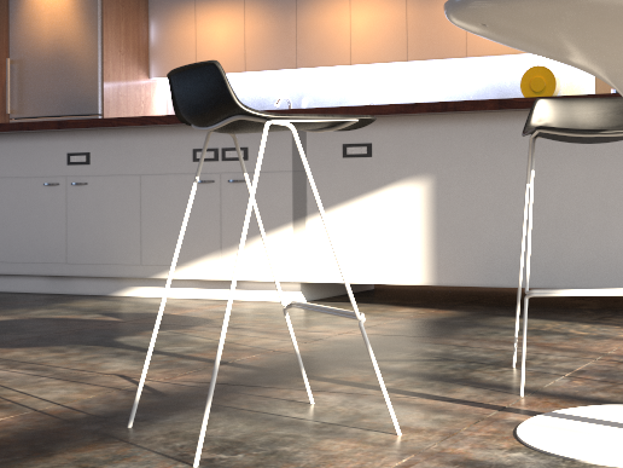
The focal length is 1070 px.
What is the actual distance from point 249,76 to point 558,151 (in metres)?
4.71

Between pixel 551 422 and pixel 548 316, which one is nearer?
pixel 551 422

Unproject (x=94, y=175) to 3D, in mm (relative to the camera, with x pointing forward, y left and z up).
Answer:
(6059, 1174, 323)

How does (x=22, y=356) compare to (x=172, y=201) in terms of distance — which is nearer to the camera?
(x=22, y=356)

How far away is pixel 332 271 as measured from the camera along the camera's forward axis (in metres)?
5.30

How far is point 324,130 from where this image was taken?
8.41ft

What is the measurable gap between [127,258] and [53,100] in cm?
341

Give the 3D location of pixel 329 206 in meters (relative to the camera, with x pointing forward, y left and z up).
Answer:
(5.30, -0.09, 0.14)

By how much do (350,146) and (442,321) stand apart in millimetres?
1119

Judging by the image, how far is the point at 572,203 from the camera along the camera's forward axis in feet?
15.3

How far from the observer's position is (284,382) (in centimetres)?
315

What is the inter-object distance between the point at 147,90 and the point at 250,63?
1.04 metres

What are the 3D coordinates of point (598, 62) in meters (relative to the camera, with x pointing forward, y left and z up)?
(2.22, -0.61, 0.37)

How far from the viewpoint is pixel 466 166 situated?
4911 millimetres

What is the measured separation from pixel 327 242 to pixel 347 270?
0.17 metres

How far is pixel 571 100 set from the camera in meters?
3.17

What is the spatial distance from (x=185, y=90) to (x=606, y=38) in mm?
940

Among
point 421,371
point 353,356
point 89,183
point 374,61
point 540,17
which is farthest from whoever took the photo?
point 374,61

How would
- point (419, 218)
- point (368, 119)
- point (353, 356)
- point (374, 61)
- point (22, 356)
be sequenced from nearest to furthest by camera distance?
point (368, 119)
point (353, 356)
point (22, 356)
point (419, 218)
point (374, 61)

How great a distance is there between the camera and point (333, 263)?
5298 mm

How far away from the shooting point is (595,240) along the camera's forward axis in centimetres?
460

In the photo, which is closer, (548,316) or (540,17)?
(540,17)

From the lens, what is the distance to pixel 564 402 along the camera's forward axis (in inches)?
107
